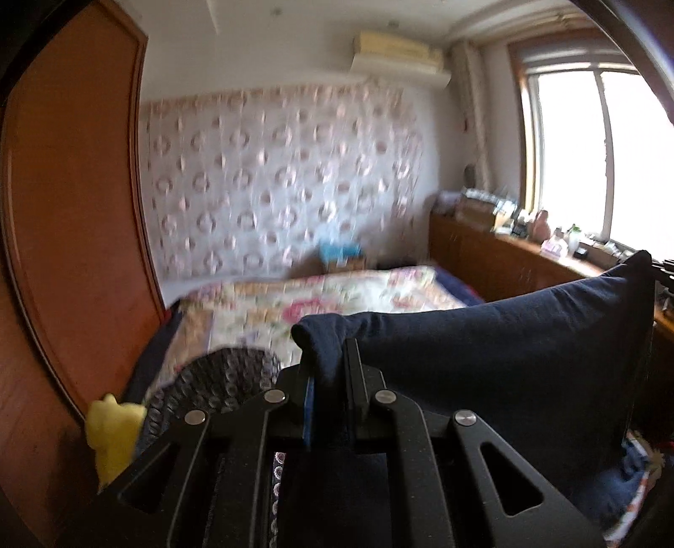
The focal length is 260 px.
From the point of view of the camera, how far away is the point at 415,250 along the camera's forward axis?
2142mm

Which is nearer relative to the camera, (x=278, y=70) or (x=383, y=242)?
(x=278, y=70)

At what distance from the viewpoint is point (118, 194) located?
642 mm

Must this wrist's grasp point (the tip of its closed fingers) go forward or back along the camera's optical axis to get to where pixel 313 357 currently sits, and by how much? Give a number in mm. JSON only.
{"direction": "back", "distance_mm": 28}

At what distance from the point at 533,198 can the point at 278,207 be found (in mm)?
1935

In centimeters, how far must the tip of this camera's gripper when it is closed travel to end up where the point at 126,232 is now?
96.5

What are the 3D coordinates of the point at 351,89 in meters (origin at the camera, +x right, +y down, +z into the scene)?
(0.158, -1.441, 1.524)

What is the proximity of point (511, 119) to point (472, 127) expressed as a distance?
1.198 feet

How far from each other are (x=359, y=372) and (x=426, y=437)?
39mm

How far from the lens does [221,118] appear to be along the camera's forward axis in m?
1.419

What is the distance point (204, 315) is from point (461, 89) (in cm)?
244.0

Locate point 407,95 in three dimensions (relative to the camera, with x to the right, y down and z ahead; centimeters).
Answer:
(62.7, -151.4, 161.5)

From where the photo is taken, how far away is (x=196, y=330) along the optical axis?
36.51 inches

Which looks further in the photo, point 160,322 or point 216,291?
point 216,291

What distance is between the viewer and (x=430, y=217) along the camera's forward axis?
2071mm

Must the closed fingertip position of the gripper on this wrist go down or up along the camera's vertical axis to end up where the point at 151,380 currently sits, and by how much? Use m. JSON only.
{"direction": "down", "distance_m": 0.271}

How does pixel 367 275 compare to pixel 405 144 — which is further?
pixel 405 144

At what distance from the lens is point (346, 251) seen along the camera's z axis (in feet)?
6.211

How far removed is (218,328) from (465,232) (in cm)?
171.5

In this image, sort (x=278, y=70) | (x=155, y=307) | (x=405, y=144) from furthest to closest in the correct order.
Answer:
(x=405, y=144)
(x=278, y=70)
(x=155, y=307)

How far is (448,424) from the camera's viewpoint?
65 millimetres

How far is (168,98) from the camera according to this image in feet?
4.050

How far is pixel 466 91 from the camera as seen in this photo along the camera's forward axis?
144.6 centimetres

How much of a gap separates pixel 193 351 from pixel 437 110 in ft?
7.834

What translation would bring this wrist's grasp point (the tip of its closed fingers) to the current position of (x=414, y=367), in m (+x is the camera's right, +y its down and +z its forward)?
(0.047, 0.010, 0.002)

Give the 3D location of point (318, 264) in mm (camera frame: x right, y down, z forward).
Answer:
(-85, -150, 1996)

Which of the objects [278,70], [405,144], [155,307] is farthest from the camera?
[405,144]
